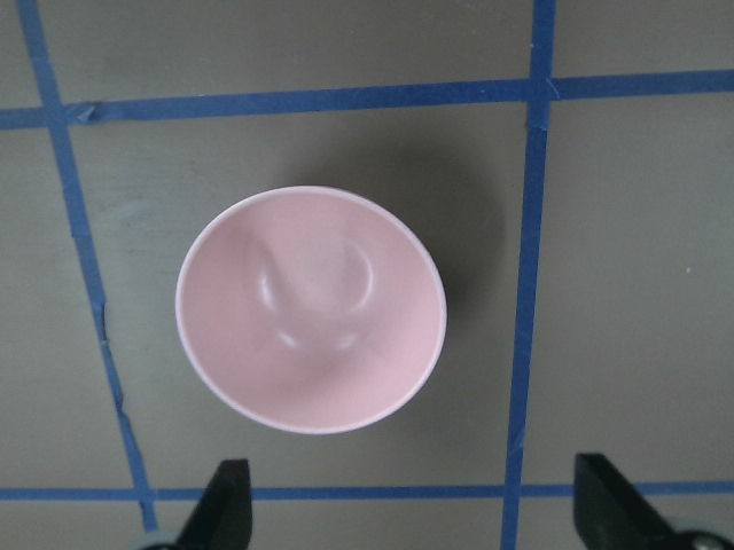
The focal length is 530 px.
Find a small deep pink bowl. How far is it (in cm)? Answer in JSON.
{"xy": [312, 300], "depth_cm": 29.1}
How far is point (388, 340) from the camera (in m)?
0.278
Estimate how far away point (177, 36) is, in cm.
24.7
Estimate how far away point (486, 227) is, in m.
0.273
